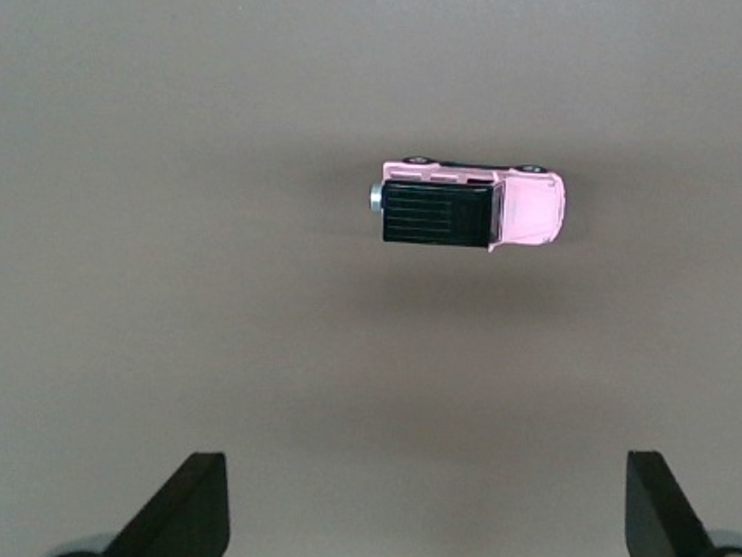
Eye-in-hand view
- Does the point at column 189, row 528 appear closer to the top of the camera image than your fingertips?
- no
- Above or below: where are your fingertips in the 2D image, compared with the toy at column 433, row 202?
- below
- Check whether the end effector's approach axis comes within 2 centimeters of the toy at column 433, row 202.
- no
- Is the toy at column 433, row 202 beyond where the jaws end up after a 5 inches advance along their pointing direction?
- yes
